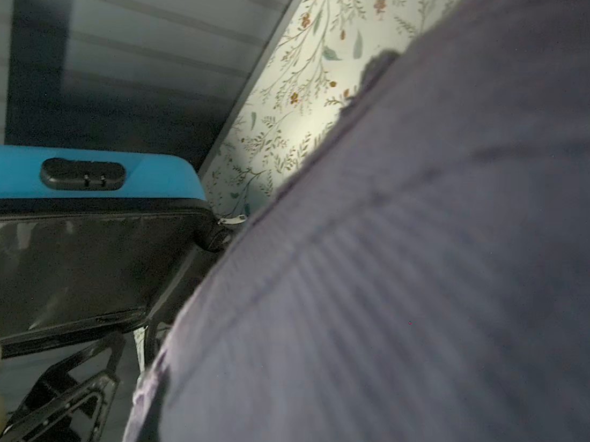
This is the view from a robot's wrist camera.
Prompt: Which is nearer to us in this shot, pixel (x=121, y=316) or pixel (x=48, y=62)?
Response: Pixel (x=48, y=62).

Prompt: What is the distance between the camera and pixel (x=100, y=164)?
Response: 12.9 inches.

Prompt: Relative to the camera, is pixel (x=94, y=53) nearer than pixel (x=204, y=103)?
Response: Yes.

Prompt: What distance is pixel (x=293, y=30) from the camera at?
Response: 18.6 inches.

